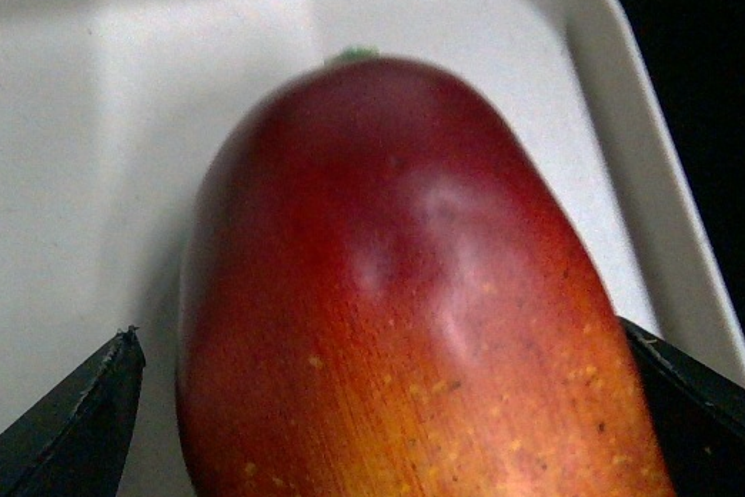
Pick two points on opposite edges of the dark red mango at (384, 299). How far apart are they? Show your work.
Physical size ≈ 5.2 cm
Endpoints: (203, 299), (608, 299)
Size in the image = 608 - 203 = 405 px
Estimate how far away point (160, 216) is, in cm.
12.1
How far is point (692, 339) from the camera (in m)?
0.104
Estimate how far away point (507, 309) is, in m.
0.067
